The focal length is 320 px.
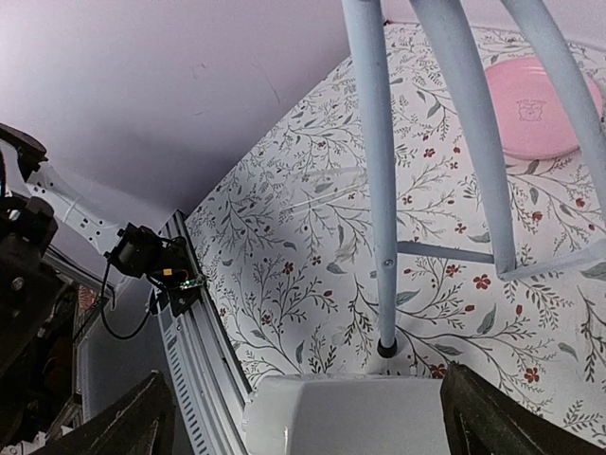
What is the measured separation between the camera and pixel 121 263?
18.88 inches

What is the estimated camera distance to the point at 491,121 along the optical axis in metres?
0.13

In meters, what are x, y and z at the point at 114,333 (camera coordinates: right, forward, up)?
(-0.446, 0.637, -0.251)

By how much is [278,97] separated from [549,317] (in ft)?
2.36

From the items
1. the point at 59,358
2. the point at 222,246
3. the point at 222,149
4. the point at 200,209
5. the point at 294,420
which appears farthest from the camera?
the point at 59,358

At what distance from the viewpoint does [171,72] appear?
60.6 centimetres

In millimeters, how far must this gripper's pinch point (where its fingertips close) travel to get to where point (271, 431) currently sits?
39

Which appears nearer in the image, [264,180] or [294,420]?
[294,420]

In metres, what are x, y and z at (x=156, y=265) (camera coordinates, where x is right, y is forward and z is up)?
(-0.264, 0.533, -0.071)

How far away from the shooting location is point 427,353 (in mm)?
277

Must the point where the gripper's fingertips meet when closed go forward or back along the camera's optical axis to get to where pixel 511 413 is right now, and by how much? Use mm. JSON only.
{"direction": "back", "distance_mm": 34}

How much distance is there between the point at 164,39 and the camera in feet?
1.84

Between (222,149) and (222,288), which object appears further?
(222,149)

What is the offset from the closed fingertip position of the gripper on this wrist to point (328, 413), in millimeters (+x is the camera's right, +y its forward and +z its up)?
(8, 25, -26)

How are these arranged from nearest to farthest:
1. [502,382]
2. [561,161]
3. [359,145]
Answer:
[502,382], [561,161], [359,145]

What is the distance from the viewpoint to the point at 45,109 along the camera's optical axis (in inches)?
19.71

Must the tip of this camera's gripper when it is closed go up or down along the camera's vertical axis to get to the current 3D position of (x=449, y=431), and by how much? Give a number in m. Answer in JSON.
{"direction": "down", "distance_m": 0.018}

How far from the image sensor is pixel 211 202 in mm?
678

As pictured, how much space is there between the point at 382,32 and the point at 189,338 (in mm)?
506

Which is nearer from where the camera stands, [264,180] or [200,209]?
[264,180]

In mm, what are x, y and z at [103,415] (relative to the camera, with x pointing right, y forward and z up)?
(-52, 63, -49)

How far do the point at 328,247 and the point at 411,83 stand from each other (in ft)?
1.08

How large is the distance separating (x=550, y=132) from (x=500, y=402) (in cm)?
37.6

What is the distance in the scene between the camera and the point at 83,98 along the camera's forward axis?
1.757 ft

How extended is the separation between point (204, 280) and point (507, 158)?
0.50 metres

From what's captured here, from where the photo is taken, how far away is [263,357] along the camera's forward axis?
0.38 metres

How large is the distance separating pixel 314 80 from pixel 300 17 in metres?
0.17
